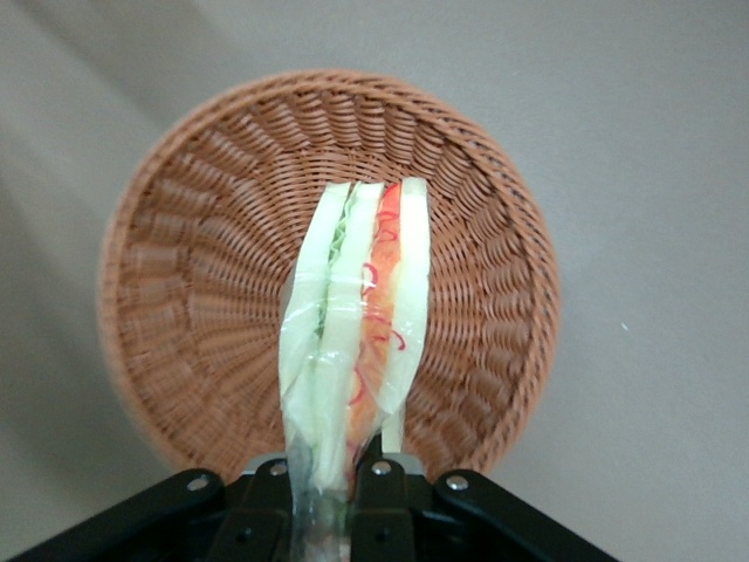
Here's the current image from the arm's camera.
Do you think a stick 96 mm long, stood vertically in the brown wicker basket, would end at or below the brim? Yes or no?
no
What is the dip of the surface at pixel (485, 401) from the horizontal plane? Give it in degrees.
63
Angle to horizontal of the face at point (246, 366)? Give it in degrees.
3
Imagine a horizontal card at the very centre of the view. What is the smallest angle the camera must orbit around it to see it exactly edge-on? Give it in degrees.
83
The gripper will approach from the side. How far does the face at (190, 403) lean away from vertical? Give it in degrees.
35
